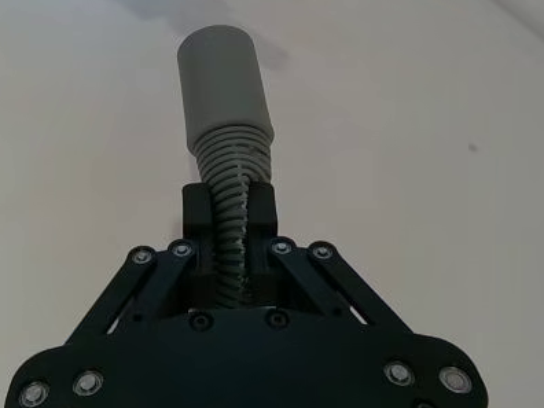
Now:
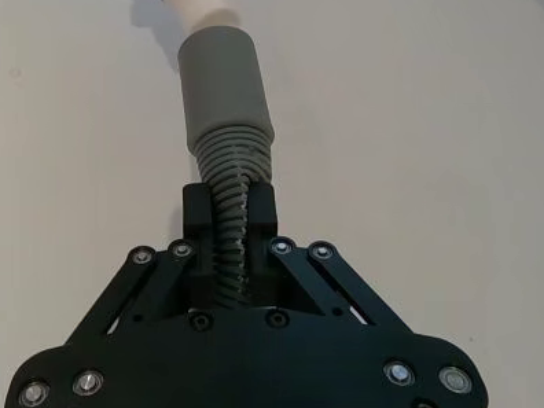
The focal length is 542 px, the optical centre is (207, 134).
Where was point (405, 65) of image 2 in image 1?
[316, 42]
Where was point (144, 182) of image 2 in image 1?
[81, 198]
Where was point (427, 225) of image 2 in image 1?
[357, 188]
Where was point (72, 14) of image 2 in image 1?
out of view
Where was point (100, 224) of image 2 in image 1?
[43, 247]
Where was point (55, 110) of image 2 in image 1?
out of view
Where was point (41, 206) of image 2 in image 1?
out of view
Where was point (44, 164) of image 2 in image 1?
out of view
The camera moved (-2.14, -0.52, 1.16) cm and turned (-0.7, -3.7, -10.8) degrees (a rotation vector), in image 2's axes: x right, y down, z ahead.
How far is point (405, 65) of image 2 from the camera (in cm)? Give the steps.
Match in image 1: (316, 42)
Lens distortion: small
With the camera's turn undone = (316, 42) rotated by (0.7, 3.7, 10.8) degrees = (369, 59)
Shift in x = 369 - 405 = -36 px
Pixels from centre = 369 - 207 = 162 px
Depth = (focal length · move right - pixels from centre · move ahead) / shift = (542 · (-2.14) - 162 · 1.16) / (-36) = (-1159.88 - 187.92) / (-36) = -1347.8 / (-36) = 37.4 cm
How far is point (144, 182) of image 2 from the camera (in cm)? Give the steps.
Match in image 1: (81, 198)
Lens distortion: small
With the camera's turn undone = (81, 198) rotated by (0.7, 3.7, 10.8) degrees = (108, 169)
Shift in x = 108 - 144 = -36 px
Pixels from centre = 108 - 207 = -99 px
Depth = (focal length · move right - pixels from centre · move ahead) / shift = (542 · (-2.14) - (-99) · 1.16) / (-36) = (-1159.88 - (-114.84)) / (-36) = -1045.04 / (-36) = 29.0 cm
